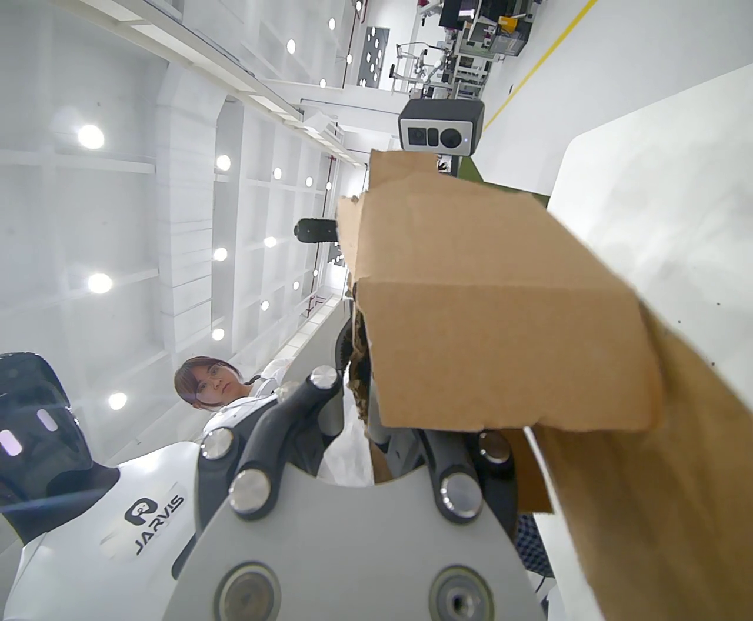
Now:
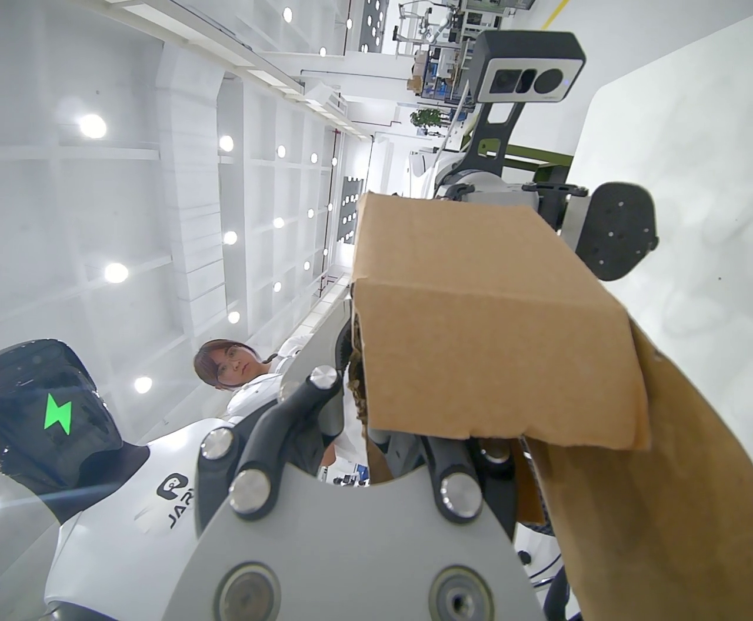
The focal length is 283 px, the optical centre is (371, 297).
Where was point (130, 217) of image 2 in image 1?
[120, 228]
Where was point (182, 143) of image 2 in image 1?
[179, 159]
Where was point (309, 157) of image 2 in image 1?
[304, 180]
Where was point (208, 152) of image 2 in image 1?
[204, 169]
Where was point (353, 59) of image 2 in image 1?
[352, 92]
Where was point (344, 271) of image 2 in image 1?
[333, 292]
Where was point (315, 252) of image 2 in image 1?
[305, 272]
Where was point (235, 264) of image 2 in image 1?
[223, 281]
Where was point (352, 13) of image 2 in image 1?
[352, 49]
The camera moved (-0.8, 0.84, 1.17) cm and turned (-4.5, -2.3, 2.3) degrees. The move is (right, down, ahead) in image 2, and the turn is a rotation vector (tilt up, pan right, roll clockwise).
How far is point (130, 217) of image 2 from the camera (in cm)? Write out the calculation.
Match in image 1: (120, 228)
Lens distortion: too large to triangulate
Estimated depth ~ 351.6 cm
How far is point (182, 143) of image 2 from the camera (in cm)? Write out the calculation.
Match in image 1: (179, 159)
Lens distortion: too large to triangulate
Estimated depth ~ 370.9 cm
